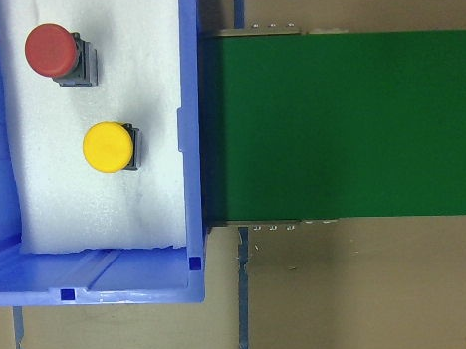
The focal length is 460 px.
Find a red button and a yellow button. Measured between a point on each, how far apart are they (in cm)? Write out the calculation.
Red button: at (49, 51), depth ≈ 34.1 cm
Yellow button: at (109, 148), depth ≈ 35.1 cm
Difference across the image ≈ 8.2 cm
Depth difference = 35.1 − 34.1 = 1.0 cm
Straight-line distance = √(difference across the image² + depth difference²) = √(8.2² + 1.0²) = 8.3 cm
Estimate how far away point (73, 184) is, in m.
0.43
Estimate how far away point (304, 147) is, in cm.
37.8
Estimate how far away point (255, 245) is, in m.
0.47
